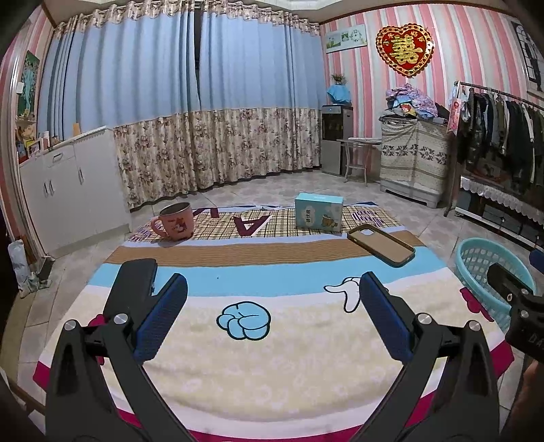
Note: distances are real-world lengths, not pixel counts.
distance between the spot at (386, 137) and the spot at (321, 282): 2.22 m
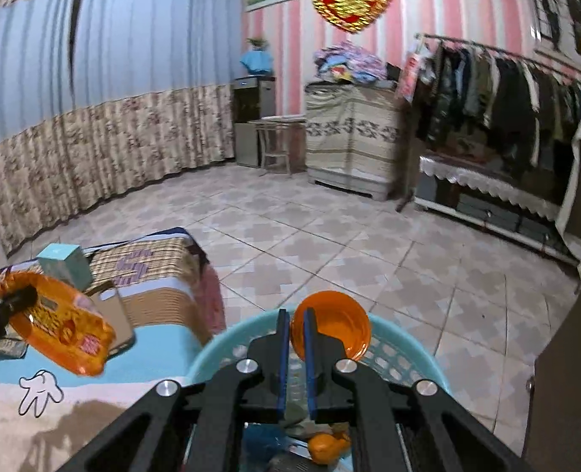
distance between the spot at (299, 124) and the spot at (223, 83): 1.06 m
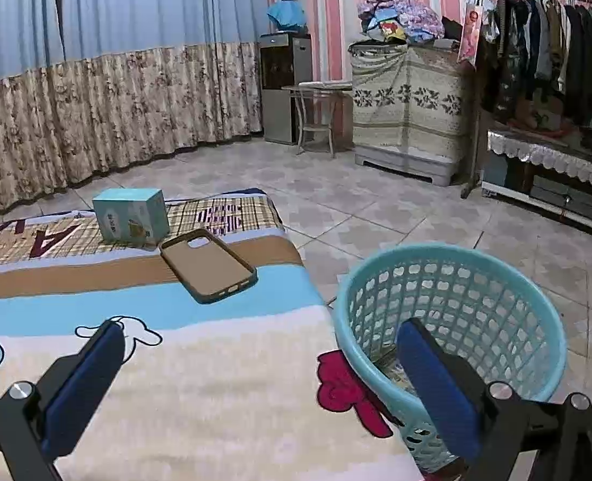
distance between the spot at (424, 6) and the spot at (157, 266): 2.27 m
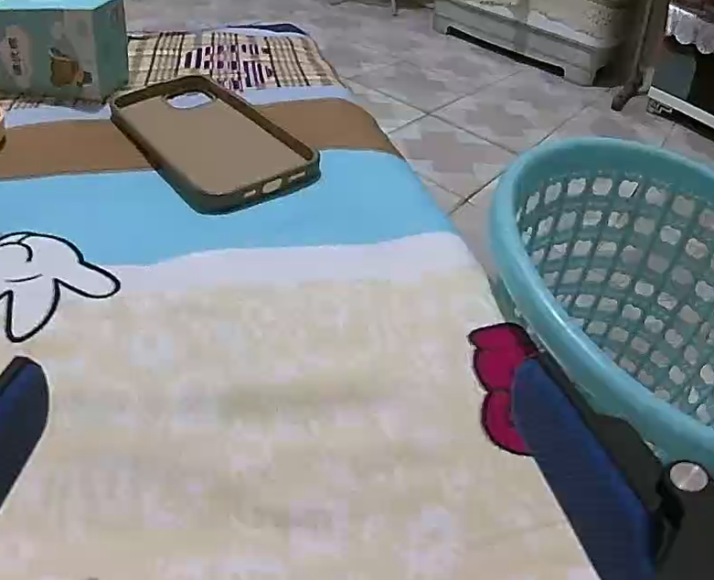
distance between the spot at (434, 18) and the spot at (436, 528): 2.35 m
